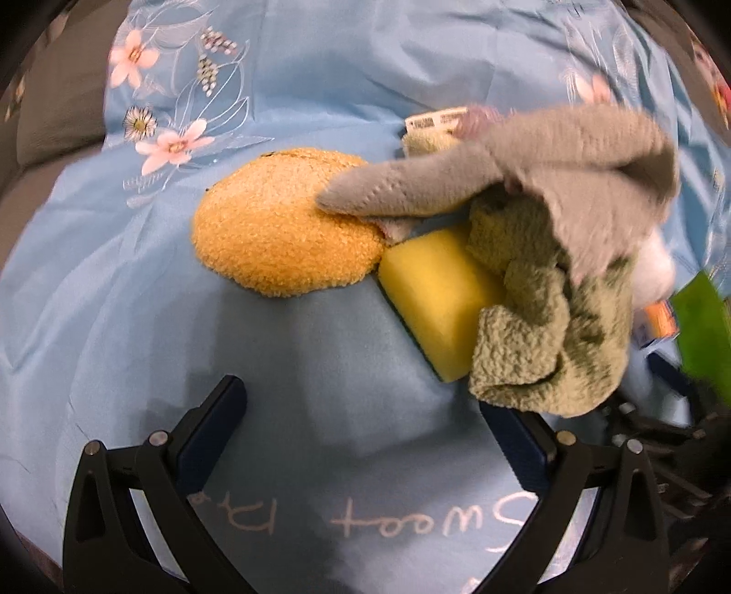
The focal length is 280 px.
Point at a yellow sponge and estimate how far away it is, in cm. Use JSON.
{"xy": [439, 293], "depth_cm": 11.3}
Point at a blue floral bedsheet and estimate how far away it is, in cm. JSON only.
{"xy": [320, 69], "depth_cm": 22.6}
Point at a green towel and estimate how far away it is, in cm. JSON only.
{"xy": [548, 338], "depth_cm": 7.9}
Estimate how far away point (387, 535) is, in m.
0.082
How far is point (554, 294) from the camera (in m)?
0.079
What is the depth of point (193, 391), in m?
0.105
